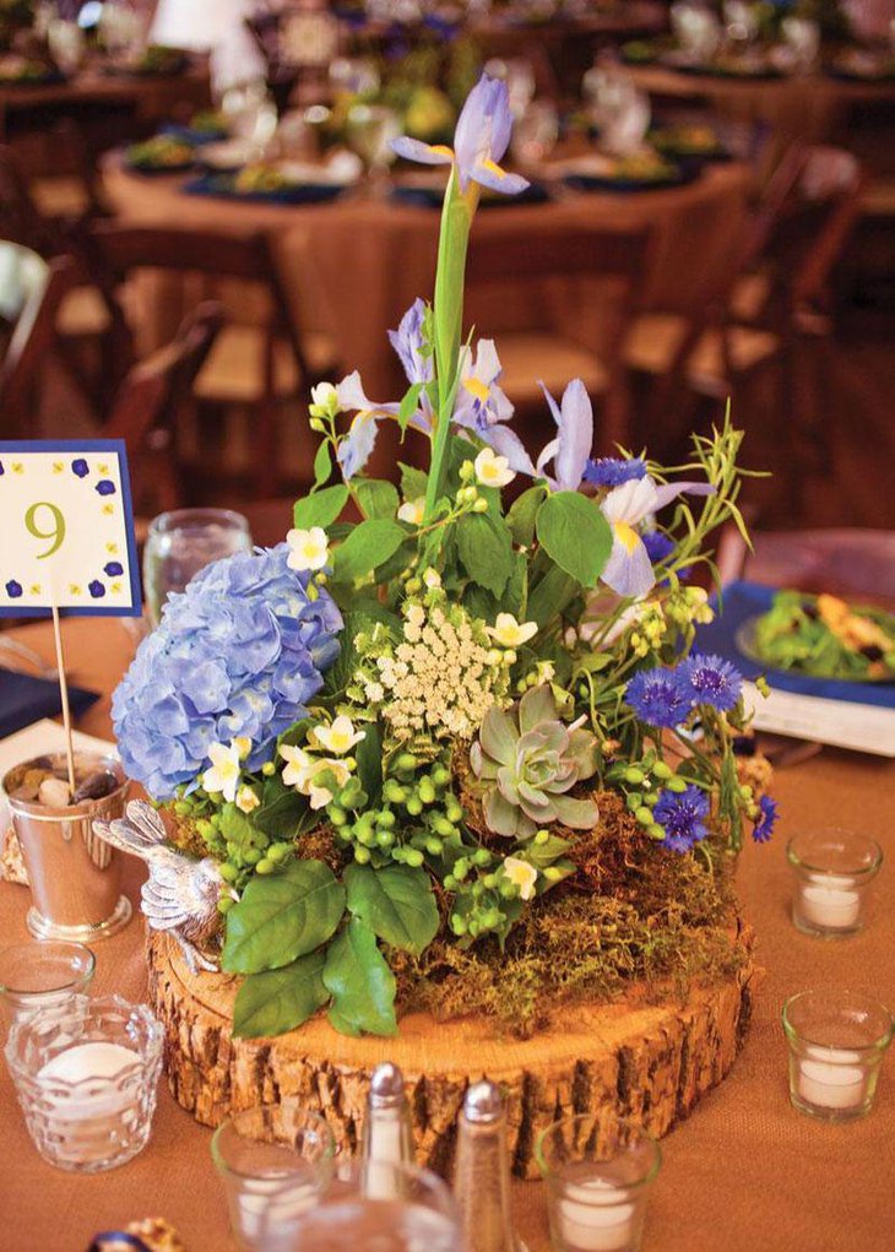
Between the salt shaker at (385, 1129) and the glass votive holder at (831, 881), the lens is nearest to the salt shaker.
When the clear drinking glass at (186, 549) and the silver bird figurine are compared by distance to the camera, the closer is the silver bird figurine.
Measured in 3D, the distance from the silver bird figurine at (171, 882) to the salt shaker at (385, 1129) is 0.21 meters.
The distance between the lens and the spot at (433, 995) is 1.19 meters.
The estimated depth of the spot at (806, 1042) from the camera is 1.20 meters.
